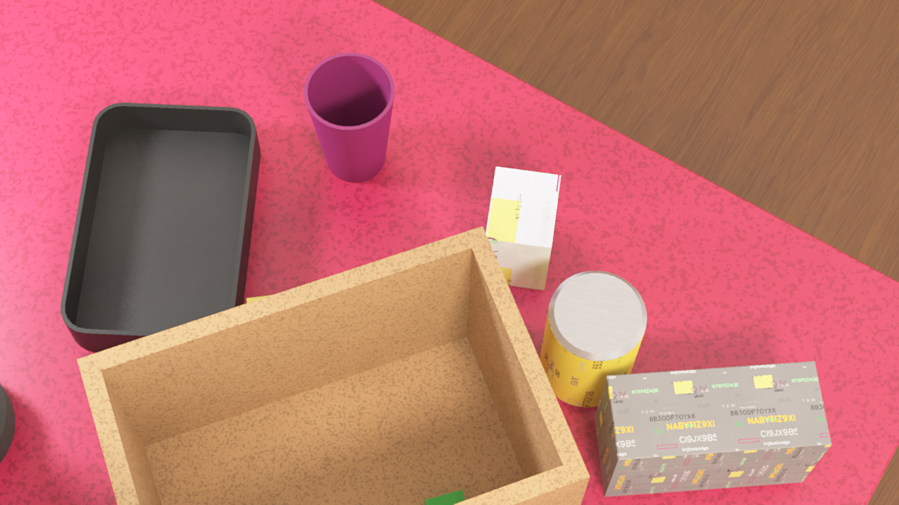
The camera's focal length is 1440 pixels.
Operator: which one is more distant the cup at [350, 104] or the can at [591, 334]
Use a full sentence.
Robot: When the cup at [350, 104] and the can at [591, 334] are compared by camera distance, the farther is the cup.
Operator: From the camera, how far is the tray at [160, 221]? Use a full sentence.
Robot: The distance from the camera to the tray at [160, 221] is 123.1 cm.
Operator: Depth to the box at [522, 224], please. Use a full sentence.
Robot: The z-distance from the camera to the box at [522, 224] is 114.4 cm.
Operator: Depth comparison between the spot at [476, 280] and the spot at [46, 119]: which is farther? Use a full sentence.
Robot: Between the spot at [476, 280] and the spot at [46, 119], the more distant from the lens is the spot at [46, 119].
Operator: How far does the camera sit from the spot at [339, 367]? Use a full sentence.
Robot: Along the camera's viewing axis, the spot at [339, 367] is 114.7 cm out.
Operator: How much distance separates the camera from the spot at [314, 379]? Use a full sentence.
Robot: The spot at [314, 379] lies at roughly 114.9 cm from the camera.
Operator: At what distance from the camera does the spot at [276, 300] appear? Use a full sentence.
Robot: From where the picture was taken, the spot at [276, 300] is about 101.8 cm away.
